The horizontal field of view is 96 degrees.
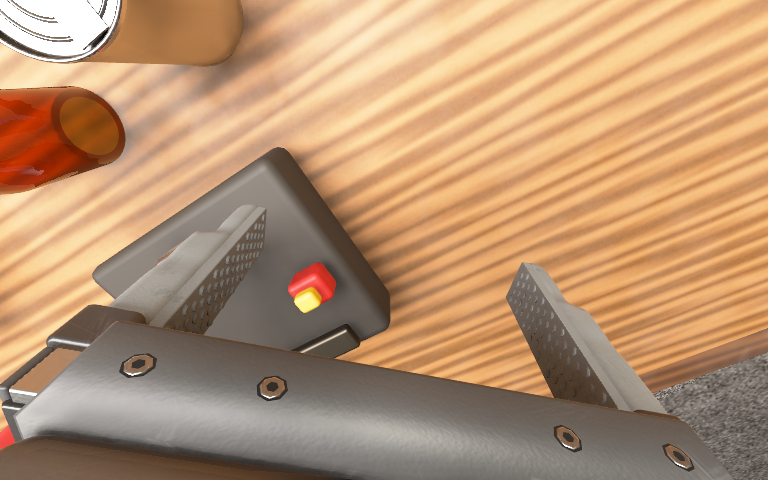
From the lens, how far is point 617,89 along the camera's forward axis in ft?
0.753

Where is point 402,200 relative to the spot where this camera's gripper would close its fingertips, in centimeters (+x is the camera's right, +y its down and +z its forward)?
(1.0, -3.6, 11.1)

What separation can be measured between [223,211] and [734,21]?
0.333 metres

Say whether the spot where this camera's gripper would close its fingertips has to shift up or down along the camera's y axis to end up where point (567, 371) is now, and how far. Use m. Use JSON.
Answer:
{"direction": "down", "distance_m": 0.034}

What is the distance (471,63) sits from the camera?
0.733 ft

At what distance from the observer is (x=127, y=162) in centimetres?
25.2

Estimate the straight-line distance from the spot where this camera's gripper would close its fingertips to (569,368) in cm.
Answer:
7.7

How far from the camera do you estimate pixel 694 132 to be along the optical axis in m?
0.241

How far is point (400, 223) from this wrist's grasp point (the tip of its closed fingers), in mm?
121

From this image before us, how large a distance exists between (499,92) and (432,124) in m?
0.047

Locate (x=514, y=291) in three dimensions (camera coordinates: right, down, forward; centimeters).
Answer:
(5.7, 2.2, 15.3)

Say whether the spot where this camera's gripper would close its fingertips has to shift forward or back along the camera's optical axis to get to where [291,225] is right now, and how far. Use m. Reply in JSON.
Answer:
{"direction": "forward", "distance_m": 0.068}

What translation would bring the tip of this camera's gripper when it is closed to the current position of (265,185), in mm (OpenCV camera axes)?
(-75, -39, 57)

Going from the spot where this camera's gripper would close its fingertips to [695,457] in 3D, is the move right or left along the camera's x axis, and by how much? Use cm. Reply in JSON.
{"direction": "right", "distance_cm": 5.2}

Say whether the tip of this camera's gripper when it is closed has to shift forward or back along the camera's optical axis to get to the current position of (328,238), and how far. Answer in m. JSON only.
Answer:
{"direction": "forward", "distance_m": 0.078}

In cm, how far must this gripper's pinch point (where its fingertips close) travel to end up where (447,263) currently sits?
14.4

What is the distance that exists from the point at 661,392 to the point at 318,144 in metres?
2.012

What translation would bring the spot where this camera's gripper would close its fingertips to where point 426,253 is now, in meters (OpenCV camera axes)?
(0.031, 0.004, 0.131)

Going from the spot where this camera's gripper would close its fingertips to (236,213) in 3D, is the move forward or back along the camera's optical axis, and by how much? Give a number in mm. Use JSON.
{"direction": "back", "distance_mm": 20}

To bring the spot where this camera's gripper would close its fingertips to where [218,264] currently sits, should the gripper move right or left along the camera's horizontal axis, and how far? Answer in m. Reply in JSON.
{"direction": "left", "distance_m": 0.053}
